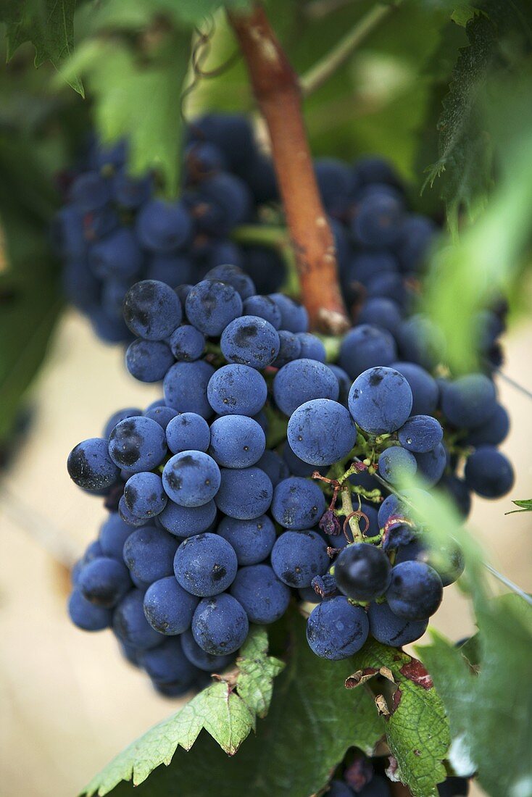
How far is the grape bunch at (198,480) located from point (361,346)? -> Straight line: 58 mm.
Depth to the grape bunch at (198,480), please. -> Approximately 210 mm.
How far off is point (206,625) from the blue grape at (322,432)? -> Roughly 45 mm.
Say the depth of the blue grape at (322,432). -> It's 215 mm away.
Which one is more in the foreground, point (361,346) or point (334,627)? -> Closer: point (334,627)
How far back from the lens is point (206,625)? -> 220 mm from the camera.
